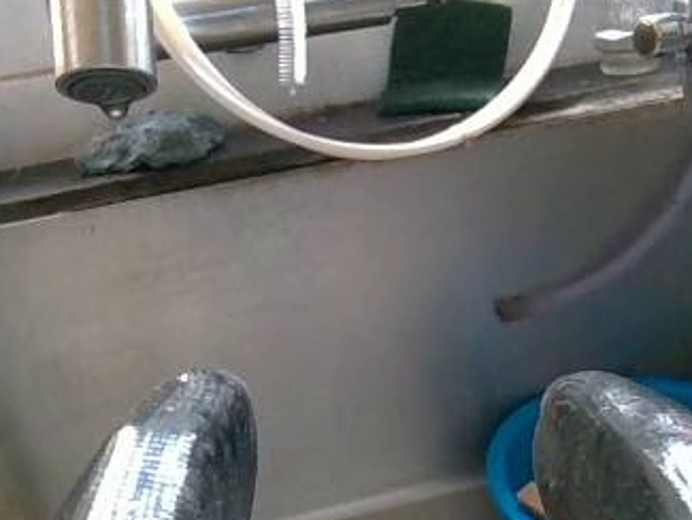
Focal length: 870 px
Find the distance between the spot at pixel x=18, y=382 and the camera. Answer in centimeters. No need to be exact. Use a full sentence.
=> The camera sees the spot at pixel x=18, y=382 at a depth of 43 cm.
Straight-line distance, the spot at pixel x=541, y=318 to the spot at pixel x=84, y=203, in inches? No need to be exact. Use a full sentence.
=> distance from the spot at pixel x=541, y=318 to the spot at pixel x=84, y=203 is roughly 10 in
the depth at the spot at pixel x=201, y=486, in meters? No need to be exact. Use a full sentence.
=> The distance from the camera to the spot at pixel x=201, y=486 is 0.07 m.
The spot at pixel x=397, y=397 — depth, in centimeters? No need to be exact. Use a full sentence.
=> The distance from the camera to the spot at pixel x=397, y=397 is 49 cm.
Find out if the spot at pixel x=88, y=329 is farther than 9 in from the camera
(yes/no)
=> yes
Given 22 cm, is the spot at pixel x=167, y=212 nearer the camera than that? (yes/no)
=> no
